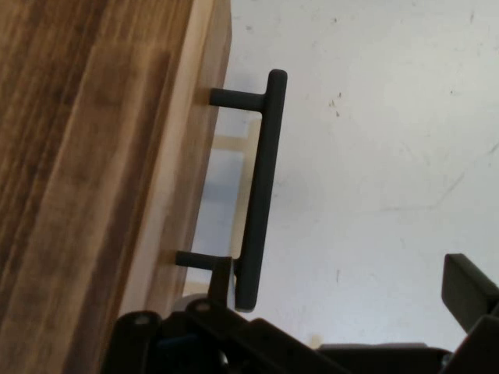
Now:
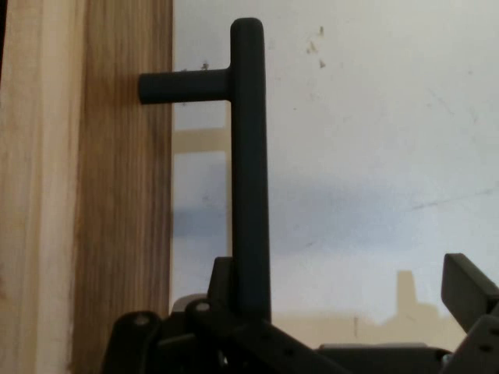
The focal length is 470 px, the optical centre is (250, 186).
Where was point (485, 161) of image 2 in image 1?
[431, 189]
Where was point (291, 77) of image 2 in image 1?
[317, 118]
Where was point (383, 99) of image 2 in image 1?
[374, 141]
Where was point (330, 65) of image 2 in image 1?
[343, 116]
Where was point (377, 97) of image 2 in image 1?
[370, 139]
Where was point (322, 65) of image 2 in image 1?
[337, 115]
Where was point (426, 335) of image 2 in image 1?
[381, 287]
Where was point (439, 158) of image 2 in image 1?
[403, 182]
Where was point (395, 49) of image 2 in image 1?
[385, 113]
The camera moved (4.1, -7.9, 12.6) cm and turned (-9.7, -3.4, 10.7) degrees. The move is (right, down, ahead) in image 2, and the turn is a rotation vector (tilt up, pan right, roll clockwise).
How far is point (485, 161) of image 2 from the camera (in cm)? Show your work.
Match in image 1: (431, 189)
Lens distortion: small
With the camera's turn undone = (431, 189) rotated by (9.7, 3.4, -10.7) degrees = (457, 70)
Disparity in y = 70 - 161 = -91 px
Pixels from centre = 70 - 186 = -116 px
Depth = (focal length * move down - pixels from centre * move ahead) / disparity = (470 * (-7.9) - (-116) * 12.6) / (-91) = (-3713 - (-1461.6)) / (-91) = -2251.4 / (-91) = 24.7 cm
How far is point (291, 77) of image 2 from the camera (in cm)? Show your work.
Match in image 1: (317, 118)
Lens distortion: small
With the camera's turn undone = (317, 118) rotated by (9.7, 3.4, -10.7) degrees = (327, 18)
Disparity in y = 18 - 77 = -59 px
Pixels from centre = 18 - 186 = -168 px
Depth = (focal length * move down - pixels from centre * move ahead) / disparity = (470 * (-7.9) - (-168) * 12.6) / (-59) = (-3713 - (-2116.8)) / (-59) = -1596.2 / (-59) = 27.1 cm
